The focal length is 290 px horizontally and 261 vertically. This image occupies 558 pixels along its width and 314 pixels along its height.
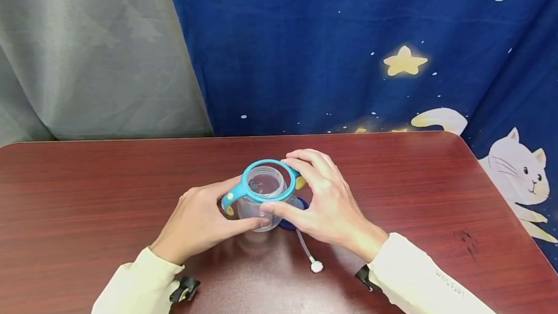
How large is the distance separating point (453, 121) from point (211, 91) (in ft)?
1.795

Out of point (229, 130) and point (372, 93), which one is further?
point (229, 130)

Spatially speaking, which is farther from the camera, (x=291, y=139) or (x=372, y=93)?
(x=291, y=139)

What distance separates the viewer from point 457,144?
655 millimetres

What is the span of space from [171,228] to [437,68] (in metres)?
0.540

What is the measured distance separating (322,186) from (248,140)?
1.128 ft

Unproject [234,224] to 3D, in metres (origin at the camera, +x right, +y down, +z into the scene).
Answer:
(-0.054, 0.094, 0.390)

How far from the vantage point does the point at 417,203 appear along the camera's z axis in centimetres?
54.8

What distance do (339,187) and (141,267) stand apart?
0.248 m

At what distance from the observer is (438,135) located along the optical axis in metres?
0.678

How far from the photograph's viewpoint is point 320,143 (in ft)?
2.146

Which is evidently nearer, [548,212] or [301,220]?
[301,220]

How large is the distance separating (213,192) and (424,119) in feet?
1.682

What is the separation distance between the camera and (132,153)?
0.623 meters

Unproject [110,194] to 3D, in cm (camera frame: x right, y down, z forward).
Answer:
(-28.4, 7.0, 55.7)

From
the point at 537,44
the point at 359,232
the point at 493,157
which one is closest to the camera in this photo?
the point at 359,232

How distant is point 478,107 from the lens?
610 millimetres

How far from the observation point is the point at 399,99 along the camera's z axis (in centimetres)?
59.2

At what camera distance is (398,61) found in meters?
0.512

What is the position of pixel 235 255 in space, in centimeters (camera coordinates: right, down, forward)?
(-6.7, 17.3, 49.5)

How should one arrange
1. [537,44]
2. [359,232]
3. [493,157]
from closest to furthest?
[359,232] < [537,44] < [493,157]

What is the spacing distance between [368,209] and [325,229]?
0.746 feet

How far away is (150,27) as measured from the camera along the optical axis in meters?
0.475
